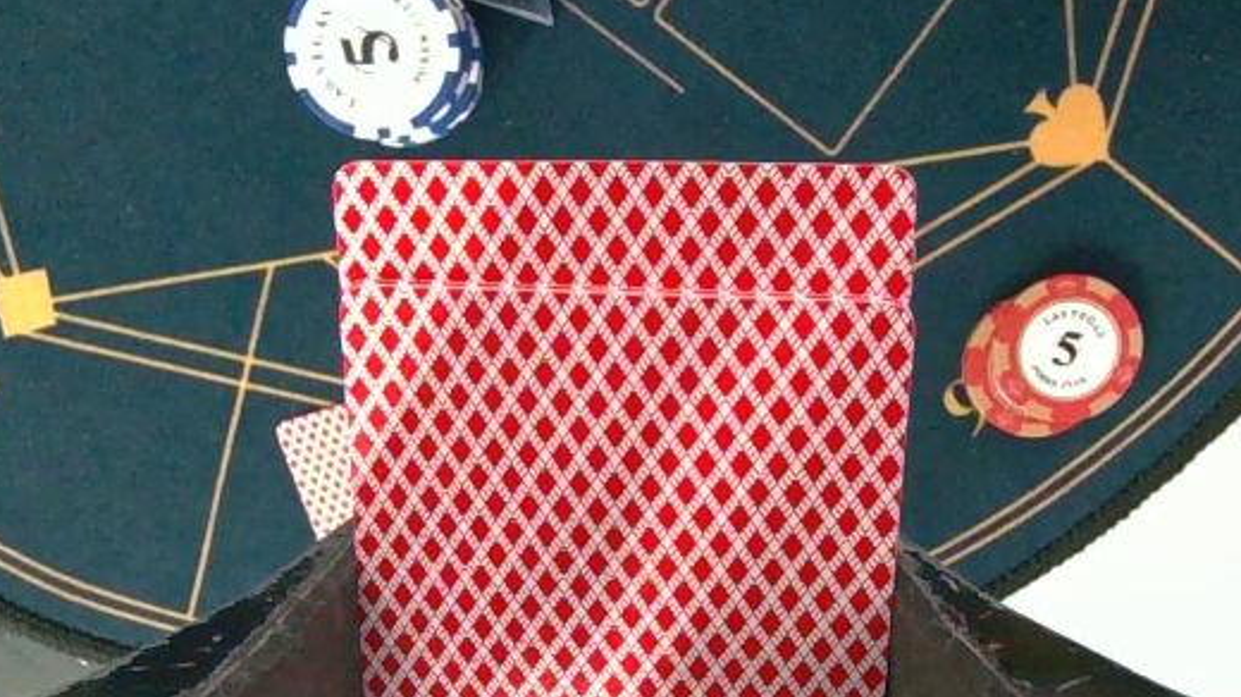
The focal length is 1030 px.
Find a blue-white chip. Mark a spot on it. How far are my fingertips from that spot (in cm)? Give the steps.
Where the fingertips would meet: at (616, 536), depth ≈ 14.9 cm
Blue-white chip: at (378, 34), depth ≈ 23.4 cm
Forward = object depth − fingertip depth = 23.4 − 14.9 = 8.5 cm
Right of the fingertips ≈ -5.5 cm
Down from the fingertips ≈ -10.4 cm
Distance = √(forward² + right² + down²) = √(8.5² + (-5.5)² + (-10.4)²) = 14.5 cm
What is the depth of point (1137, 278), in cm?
28.0
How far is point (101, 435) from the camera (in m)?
0.292
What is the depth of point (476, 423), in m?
0.115
